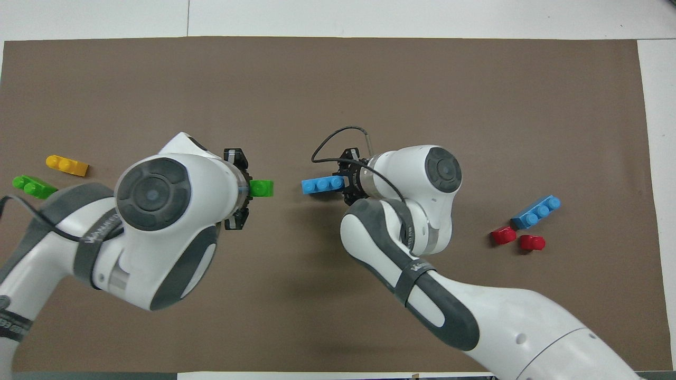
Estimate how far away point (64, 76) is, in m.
0.89
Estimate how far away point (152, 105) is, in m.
0.88
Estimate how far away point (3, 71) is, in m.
0.90
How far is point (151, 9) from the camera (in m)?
0.92
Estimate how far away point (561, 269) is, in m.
0.84
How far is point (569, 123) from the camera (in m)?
0.88
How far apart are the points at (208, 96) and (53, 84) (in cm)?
38.6
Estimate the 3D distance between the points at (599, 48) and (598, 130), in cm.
20.4
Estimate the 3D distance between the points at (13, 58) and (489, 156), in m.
1.21
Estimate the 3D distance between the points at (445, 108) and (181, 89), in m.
0.64
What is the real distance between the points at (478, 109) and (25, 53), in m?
1.14
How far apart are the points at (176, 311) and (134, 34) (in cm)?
68.8
